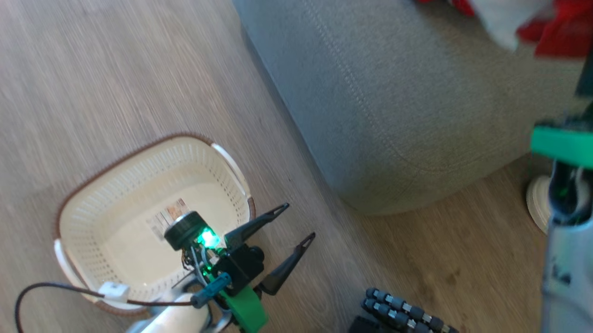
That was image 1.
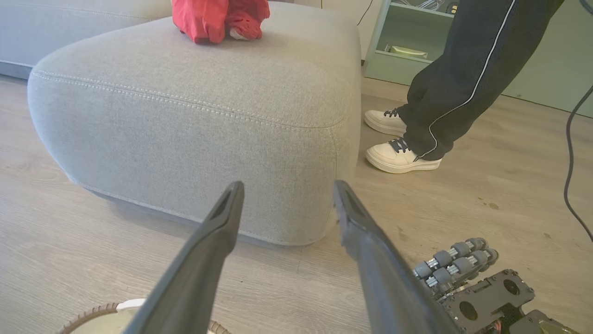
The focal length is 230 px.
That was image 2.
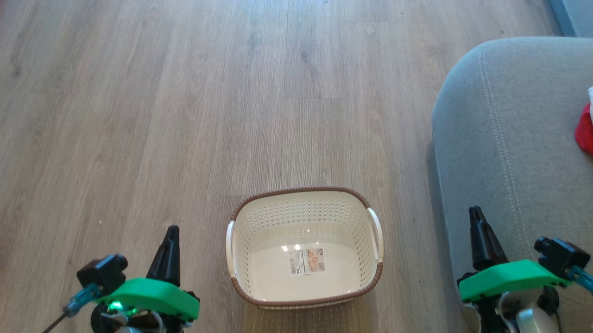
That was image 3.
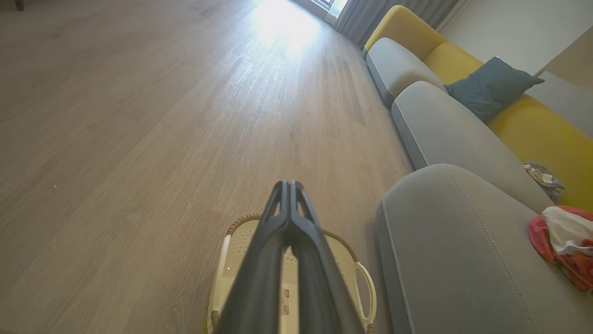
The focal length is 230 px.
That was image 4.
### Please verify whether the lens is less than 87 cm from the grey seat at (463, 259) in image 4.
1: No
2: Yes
2

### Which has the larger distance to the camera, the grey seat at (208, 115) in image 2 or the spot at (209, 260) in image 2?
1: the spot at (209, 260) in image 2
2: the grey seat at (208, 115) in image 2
2

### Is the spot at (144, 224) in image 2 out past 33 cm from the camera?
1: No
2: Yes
2

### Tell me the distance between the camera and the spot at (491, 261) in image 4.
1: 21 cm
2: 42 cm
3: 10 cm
2

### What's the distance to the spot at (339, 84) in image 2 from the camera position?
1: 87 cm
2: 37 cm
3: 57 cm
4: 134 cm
2

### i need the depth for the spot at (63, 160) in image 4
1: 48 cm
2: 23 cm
1

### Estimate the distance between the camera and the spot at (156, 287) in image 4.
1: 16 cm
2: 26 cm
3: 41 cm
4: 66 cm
3

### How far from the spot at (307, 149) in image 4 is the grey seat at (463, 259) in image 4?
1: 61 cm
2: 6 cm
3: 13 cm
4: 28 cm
1

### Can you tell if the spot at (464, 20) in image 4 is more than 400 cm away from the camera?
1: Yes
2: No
2

